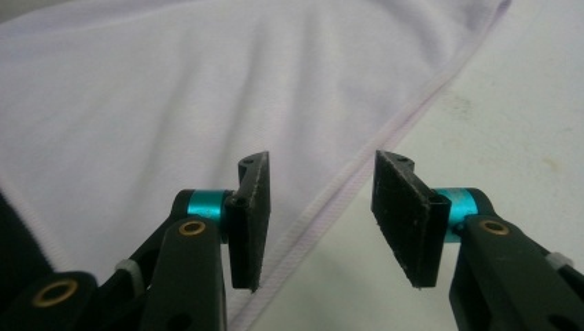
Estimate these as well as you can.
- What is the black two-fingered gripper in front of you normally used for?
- It is normally used for grasping and holding objects.
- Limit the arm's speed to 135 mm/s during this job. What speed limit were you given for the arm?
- The arm's speed limit is 135 mm/s.
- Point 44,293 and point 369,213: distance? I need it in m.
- roughly 0.131 m
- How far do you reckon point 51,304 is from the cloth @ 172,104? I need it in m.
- roughly 0.182 m
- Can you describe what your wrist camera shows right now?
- A pale, slightly lavender-white piece of fabric with a stitched edge lies over much of a light-coloured surface. My two black gripper fingers, with teal bands near their pads, reach in from the bottom of the view and are held apart. There is also a dark area at the lower left.
